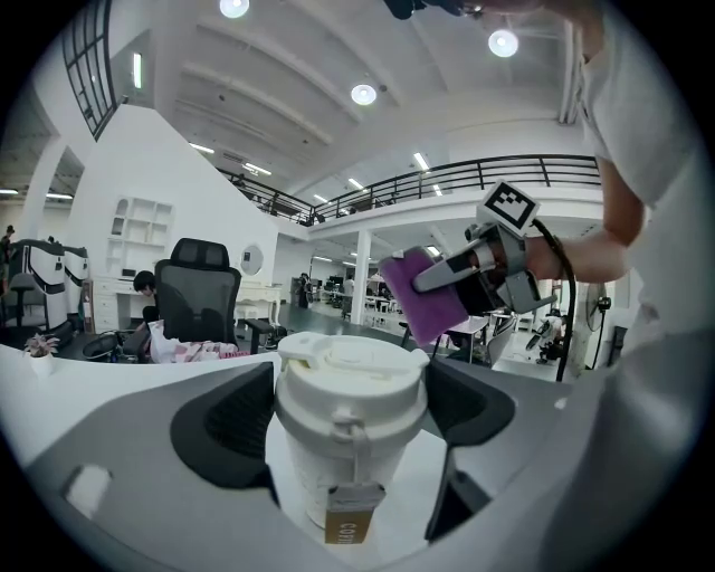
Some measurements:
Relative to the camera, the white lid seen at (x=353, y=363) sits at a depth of 0.07 metres.
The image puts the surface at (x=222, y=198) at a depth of 2.39 metres.
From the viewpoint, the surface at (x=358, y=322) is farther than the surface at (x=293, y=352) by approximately 4.03 metres.
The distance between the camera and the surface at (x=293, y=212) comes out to 5.39 metres.
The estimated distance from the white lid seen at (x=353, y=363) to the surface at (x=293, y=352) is 0.03 metres.
